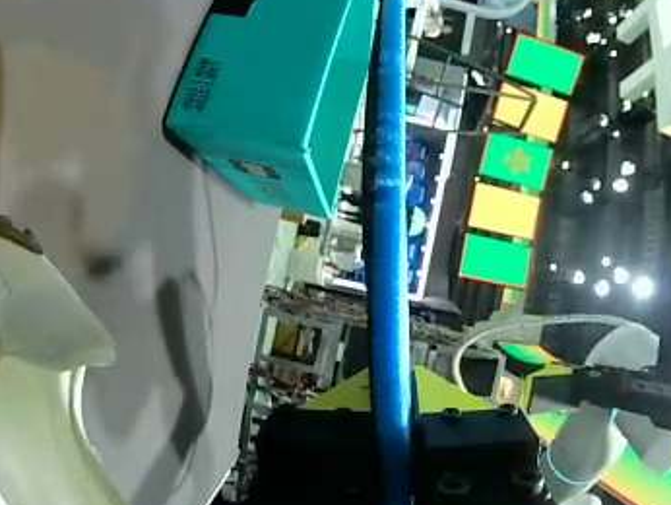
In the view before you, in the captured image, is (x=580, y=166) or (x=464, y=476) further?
(x=580, y=166)

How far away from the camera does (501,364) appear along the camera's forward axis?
2.23 m

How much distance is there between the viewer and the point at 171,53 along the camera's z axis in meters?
0.32

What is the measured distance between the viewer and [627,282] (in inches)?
184.26

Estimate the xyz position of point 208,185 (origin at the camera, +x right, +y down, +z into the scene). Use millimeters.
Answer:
(-163, -81, 499)

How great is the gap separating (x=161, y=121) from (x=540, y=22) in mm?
7746

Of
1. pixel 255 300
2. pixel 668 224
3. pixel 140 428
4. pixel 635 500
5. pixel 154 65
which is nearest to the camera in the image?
pixel 154 65

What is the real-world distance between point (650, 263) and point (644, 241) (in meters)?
0.35

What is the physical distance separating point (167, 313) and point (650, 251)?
19.203 feet

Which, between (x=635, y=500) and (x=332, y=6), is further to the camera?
(x=635, y=500)

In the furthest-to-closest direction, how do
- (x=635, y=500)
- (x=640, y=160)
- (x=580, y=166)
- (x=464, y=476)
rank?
(x=580, y=166), (x=640, y=160), (x=635, y=500), (x=464, y=476)

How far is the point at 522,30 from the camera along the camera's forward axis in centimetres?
586.3

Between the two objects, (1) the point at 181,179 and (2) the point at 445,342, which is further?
(2) the point at 445,342

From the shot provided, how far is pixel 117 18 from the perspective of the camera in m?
0.23

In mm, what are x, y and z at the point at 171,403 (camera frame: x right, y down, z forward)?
(-224, 198, 491)

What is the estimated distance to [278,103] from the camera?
0.34 m

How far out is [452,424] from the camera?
3.14 inches

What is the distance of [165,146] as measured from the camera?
0.37 metres

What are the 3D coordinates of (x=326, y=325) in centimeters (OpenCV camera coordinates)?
(-6.0, 43.3, 244.0)

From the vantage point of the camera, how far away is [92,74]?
0.753ft

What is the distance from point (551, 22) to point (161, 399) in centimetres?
797.9

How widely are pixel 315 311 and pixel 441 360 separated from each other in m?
0.81

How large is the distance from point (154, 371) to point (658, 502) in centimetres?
494.3
